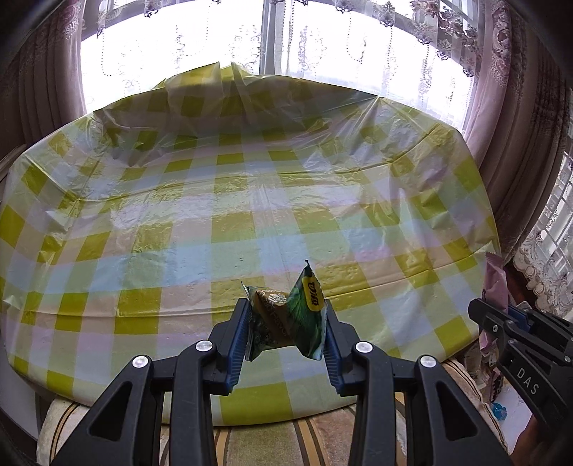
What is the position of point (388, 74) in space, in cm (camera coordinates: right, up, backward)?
(42.2, 69.1, -60.4)

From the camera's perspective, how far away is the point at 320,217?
11.99 inches

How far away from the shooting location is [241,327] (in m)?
0.092

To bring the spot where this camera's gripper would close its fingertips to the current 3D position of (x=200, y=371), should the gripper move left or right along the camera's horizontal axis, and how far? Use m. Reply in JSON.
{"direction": "left", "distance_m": 0.028}

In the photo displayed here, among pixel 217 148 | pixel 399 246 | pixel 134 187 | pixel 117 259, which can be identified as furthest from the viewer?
pixel 217 148

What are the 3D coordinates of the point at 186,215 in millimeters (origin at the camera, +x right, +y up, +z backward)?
(-137, 46, -293)

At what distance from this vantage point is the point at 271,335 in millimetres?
105

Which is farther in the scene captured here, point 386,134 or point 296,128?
point 296,128

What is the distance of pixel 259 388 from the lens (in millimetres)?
153

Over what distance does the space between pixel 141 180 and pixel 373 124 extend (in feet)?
1.759

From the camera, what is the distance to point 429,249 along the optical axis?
0.270 metres

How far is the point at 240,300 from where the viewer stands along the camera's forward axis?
0.111m

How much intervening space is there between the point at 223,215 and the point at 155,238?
9.9 cm

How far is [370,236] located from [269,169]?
0.731 ft

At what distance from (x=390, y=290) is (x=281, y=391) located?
15.8 cm

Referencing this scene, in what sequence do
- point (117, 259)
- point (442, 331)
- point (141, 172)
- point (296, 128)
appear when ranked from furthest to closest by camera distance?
point (296, 128), point (141, 172), point (117, 259), point (442, 331)

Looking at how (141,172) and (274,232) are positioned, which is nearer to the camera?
(274,232)

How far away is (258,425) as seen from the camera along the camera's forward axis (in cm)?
13.4

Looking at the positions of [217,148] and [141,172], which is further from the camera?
[217,148]

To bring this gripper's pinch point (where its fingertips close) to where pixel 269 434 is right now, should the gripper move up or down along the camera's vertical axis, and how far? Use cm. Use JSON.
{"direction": "down", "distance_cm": 10.9}

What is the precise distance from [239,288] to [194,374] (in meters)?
0.159

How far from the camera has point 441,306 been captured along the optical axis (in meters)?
0.210

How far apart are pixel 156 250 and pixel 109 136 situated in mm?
415

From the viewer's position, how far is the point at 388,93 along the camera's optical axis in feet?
2.194

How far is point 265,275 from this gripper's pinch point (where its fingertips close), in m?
0.104

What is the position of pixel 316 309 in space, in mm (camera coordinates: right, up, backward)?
(15, -28, -95)

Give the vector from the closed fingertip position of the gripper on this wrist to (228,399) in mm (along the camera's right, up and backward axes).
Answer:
(-44, -88, -13)
